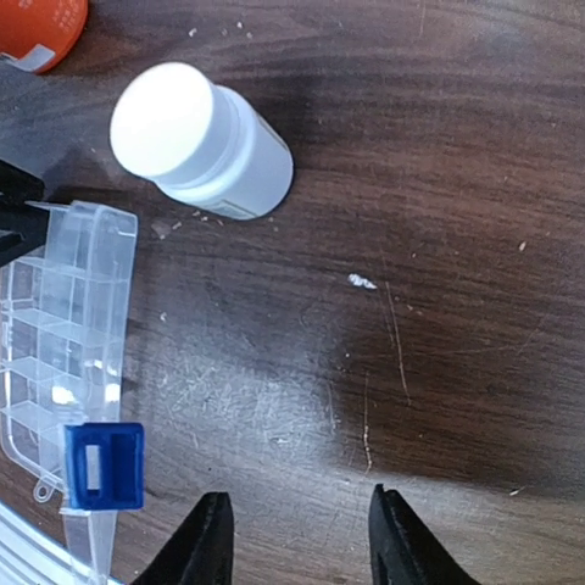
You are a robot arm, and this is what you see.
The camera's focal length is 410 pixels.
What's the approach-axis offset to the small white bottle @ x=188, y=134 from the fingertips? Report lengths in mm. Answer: 27 millimetres.
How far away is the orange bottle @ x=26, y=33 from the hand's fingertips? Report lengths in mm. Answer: 220 millimetres.
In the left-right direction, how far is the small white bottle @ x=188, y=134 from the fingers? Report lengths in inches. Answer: Left 1.0 inches.
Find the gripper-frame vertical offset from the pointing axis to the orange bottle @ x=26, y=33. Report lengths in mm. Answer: Up 140 millimetres.
